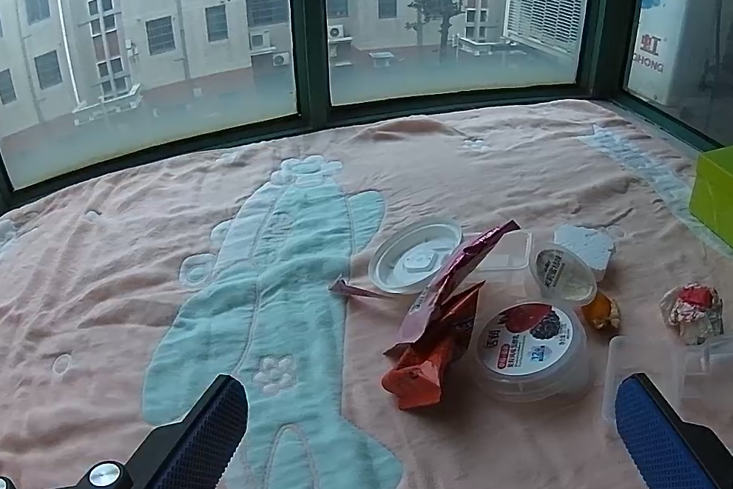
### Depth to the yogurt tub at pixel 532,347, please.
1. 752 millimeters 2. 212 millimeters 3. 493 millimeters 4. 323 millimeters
4.

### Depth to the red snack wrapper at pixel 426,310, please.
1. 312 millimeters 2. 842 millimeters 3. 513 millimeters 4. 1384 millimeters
1.

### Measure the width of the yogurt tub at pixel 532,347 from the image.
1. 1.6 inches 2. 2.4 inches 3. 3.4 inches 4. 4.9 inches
3.

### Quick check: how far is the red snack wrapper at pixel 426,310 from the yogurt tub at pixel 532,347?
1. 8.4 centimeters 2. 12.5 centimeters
1.

